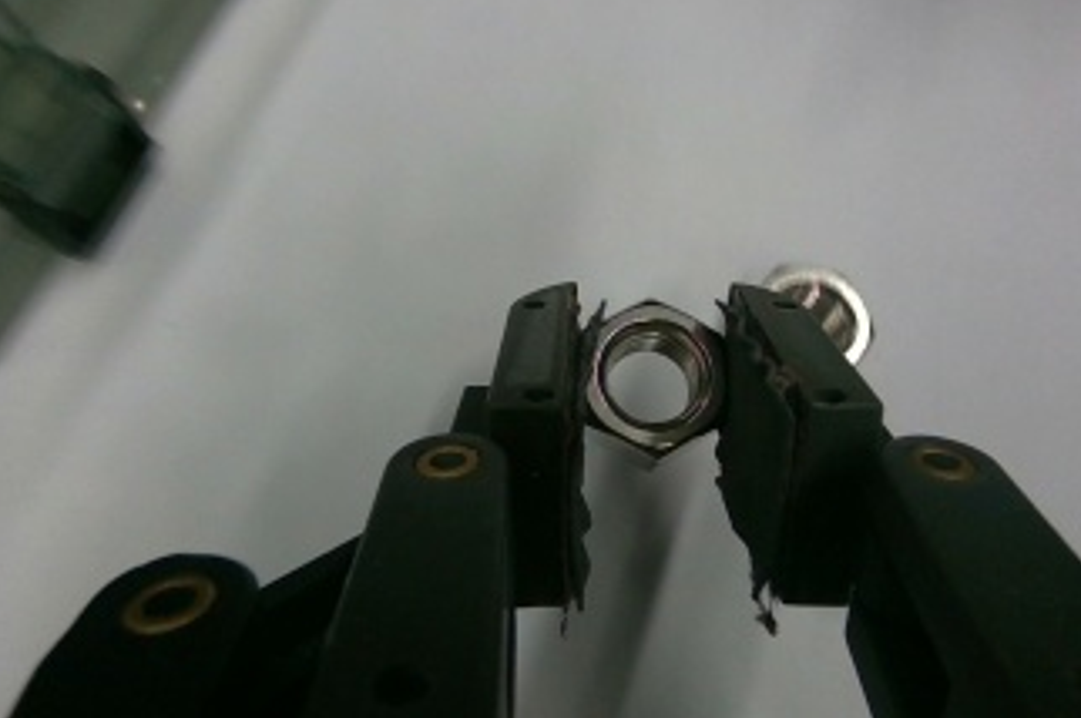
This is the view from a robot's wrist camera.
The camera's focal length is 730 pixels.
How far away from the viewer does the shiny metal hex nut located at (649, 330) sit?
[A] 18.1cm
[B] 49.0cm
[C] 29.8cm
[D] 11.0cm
D
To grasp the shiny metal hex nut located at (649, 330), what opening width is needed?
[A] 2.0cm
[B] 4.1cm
A
